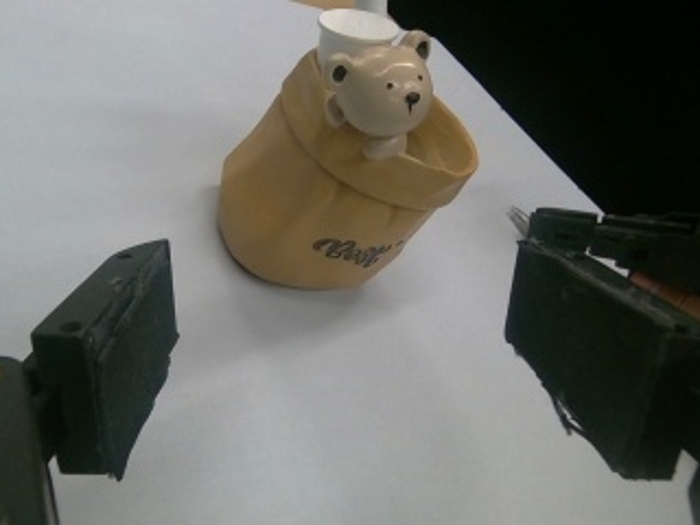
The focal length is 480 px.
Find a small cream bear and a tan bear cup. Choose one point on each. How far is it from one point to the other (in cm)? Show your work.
Small cream bear: pixel (379, 82), depth ≈ 13.0 cm
Tan bear cup: pixel (353, 160), depth ≈ 15.2 cm
Difference in the image plane ≈ 1.8 cm
Depth difference = 15.2 - 13.0 = 2.2 cm
Distance = √(difference in the image plane² + depth difference²) = √(1.8² + 2.2²) = 2.8 cm
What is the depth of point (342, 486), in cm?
15.7
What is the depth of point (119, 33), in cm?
25.6
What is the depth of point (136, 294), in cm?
8.0
